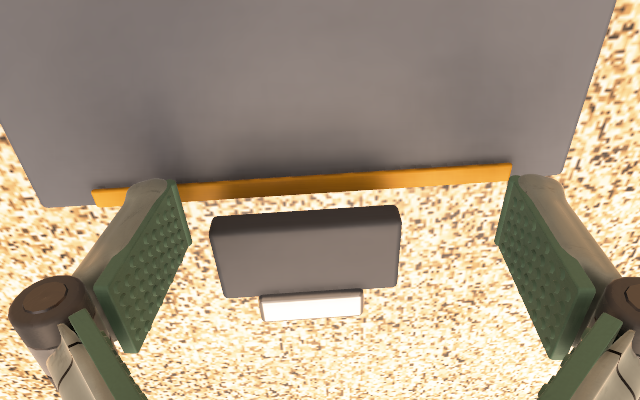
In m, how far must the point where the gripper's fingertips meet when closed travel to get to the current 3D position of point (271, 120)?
0.03

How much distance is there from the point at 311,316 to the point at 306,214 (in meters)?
0.04

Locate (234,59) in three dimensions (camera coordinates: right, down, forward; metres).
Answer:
(-0.024, -0.040, 0.125)

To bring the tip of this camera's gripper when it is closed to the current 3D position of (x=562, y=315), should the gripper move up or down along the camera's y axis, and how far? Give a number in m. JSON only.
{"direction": "down", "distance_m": 0.023}

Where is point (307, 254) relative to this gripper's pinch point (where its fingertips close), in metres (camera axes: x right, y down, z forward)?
(-0.010, 0.015, 0.005)

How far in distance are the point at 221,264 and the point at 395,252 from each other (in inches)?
2.20

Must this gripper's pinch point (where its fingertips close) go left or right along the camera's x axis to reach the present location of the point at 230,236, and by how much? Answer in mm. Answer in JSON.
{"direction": "left", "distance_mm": 33}

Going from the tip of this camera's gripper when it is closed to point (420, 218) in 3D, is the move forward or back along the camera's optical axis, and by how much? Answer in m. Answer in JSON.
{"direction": "forward", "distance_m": 0.094}

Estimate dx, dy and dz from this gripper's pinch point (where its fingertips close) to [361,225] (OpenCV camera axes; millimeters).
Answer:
(7, 5, 0)

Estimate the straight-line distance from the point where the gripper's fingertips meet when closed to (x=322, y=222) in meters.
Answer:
0.007

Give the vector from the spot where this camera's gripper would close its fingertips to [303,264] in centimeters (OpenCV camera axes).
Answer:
(-1.1, 1.8, 0.7)

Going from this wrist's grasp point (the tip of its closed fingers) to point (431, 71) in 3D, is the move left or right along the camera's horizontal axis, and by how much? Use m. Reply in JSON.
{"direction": "right", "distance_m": 0.027}

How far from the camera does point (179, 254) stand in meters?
0.14

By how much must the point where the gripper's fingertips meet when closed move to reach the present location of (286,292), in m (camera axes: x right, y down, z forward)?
(-0.017, 0.029, 0.015)

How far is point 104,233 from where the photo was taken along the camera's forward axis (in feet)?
0.37

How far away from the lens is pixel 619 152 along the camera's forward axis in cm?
21.2

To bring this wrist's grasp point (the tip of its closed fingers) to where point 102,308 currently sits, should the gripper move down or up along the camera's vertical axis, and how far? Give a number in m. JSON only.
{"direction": "down", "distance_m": 0.022}

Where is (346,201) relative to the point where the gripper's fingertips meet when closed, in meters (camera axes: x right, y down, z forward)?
(0.007, -0.002, 0.085)

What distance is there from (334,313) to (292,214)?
0.130 feet

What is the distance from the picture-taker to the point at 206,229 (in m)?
0.23
